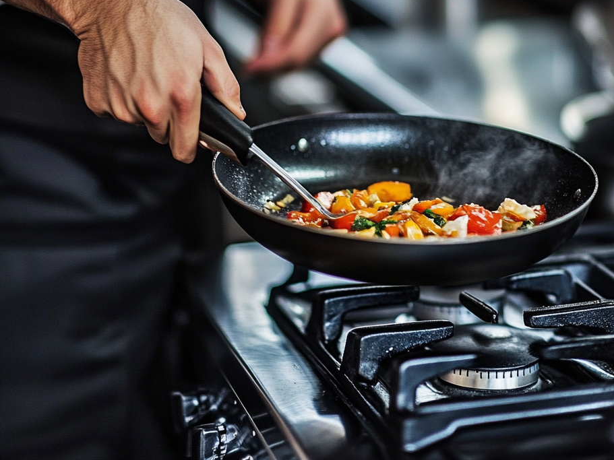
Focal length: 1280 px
distance pixel (598, 313) and the metal utensil at (242, 144)
(in m)
0.26 m
between the metal utensil at (242, 144) and the black frying pan at (428, 176) which is further from camera
the black frying pan
Depth of the red pepper piece at (480, 219) from the viewer? (in m)
0.91 m
From this vantage point, how far off is the food in pan at (414, 213)? (in m)
0.93 m
In this picture, how far from the camera is the burner cap at (491, 357)? (in m)
0.85 m
Estimate how far pixel (557, 284) lies from the food in pan at (414, 213) in the physical scene. (in m)
0.12 m
The yellow pepper piece at (391, 191) is how far from the camera? (in m)
1.00 m
